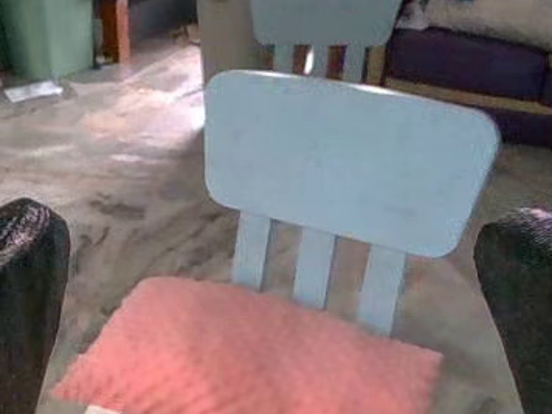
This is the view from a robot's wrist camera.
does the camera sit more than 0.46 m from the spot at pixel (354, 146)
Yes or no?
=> Yes
